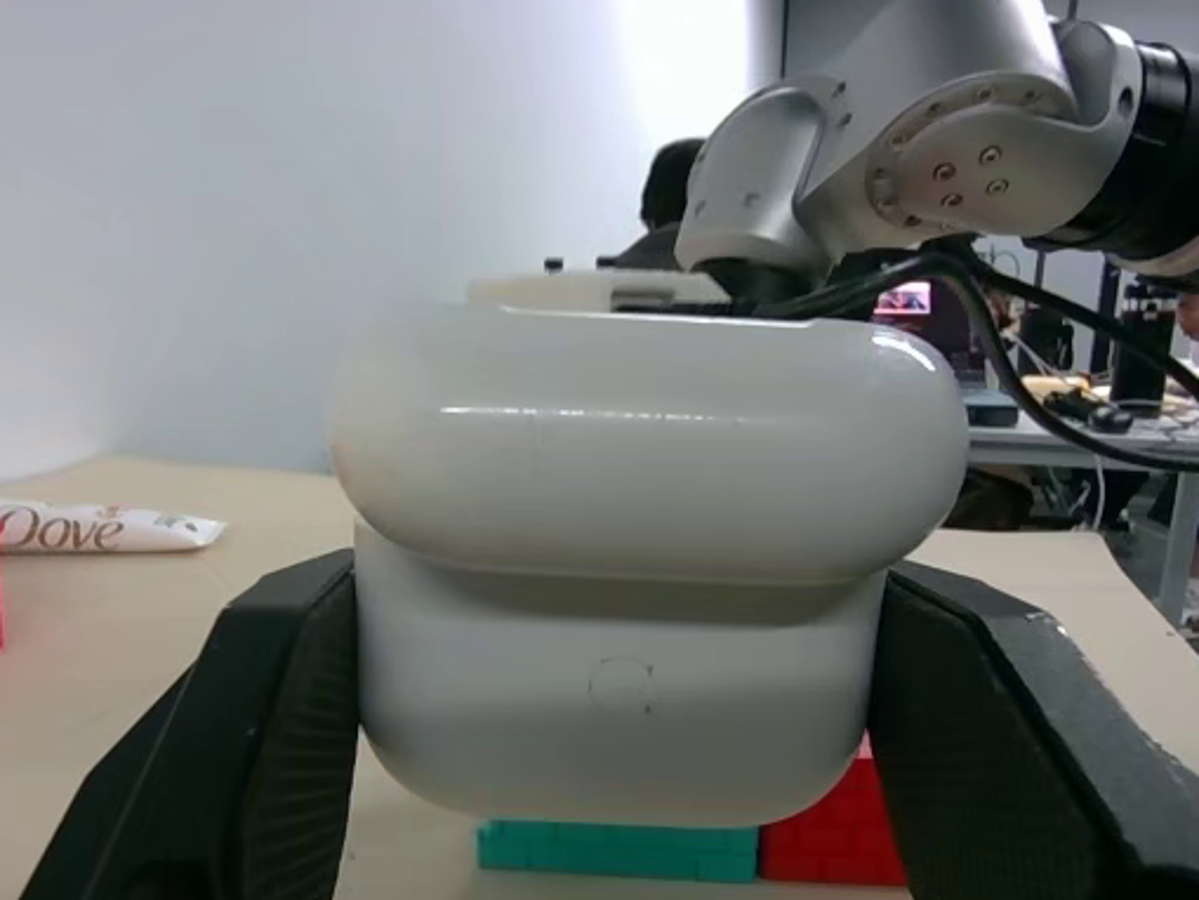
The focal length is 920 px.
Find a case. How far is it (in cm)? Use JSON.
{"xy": [639, 568], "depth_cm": 7.8}
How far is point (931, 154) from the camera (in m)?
0.253
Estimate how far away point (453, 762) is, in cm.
8.6
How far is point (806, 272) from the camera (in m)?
0.283
